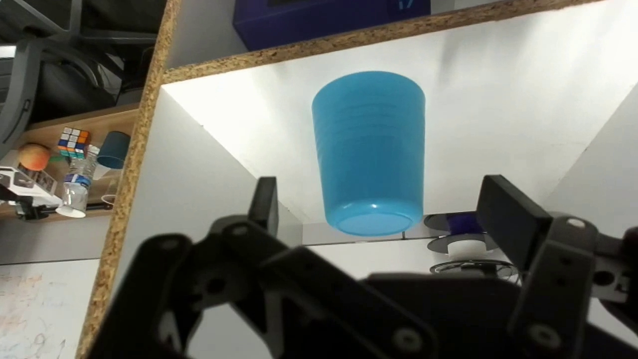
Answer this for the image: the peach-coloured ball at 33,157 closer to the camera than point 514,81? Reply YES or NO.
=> NO.
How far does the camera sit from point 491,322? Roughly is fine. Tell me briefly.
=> About 80mm from the camera.
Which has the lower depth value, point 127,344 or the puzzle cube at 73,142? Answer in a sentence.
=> Point 127,344 sits closer.
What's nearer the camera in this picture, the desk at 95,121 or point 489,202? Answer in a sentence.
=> It's point 489,202.
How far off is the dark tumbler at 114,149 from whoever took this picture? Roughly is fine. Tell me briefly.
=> About 921mm from the camera.
